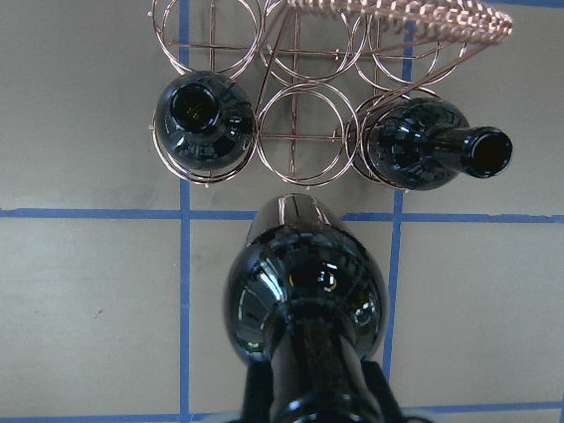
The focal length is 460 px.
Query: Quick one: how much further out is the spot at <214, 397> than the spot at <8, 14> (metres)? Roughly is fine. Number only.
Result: 0.08
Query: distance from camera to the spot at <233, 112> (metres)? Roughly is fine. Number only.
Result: 0.31
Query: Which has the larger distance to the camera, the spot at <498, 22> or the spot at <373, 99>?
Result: spot at <373, 99>
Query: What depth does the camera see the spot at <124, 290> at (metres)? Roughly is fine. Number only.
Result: 0.51
